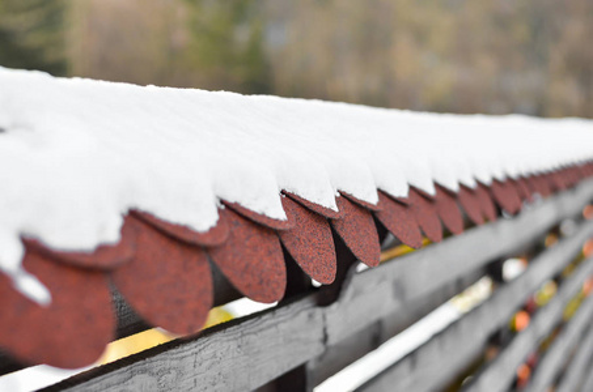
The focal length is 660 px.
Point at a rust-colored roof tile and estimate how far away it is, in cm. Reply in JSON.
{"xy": [166, 281], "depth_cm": 74.8}
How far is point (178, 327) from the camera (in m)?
0.741
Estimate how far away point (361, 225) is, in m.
0.996
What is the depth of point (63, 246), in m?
0.687
